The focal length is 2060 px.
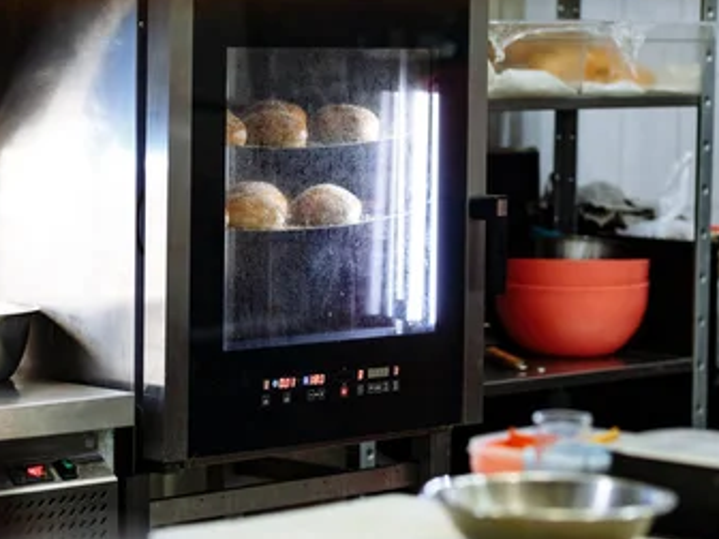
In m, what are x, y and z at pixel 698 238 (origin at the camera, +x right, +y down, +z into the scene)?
(0.65, -0.06, 3.91)

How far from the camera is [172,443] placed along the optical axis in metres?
3.16

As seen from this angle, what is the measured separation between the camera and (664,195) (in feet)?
14.0

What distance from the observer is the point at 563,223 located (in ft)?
13.7

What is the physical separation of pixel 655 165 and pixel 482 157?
110 cm

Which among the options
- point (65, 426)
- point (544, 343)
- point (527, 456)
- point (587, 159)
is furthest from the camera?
point (587, 159)

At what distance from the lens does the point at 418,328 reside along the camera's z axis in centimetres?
350

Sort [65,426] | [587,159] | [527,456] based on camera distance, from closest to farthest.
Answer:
[527,456]
[65,426]
[587,159]

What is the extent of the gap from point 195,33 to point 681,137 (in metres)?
1.76

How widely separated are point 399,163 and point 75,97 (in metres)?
0.58

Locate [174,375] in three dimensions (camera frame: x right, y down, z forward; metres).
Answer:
(-0.28, 0.16, 3.15)

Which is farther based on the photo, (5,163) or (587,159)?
(587,159)

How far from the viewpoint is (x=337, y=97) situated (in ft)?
11.0

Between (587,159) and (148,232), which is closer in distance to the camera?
(148,232)

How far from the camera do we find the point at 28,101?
3285mm

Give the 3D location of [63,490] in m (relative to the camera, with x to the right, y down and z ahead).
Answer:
(-0.44, 0.33, 3.08)

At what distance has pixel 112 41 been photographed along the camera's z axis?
3152 millimetres

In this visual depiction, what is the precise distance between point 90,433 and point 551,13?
1659 millimetres

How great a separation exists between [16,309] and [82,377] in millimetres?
151

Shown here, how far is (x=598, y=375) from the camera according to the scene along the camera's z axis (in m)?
3.70

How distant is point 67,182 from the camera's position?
325 centimetres

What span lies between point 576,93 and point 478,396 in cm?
61

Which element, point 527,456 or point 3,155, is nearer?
point 527,456
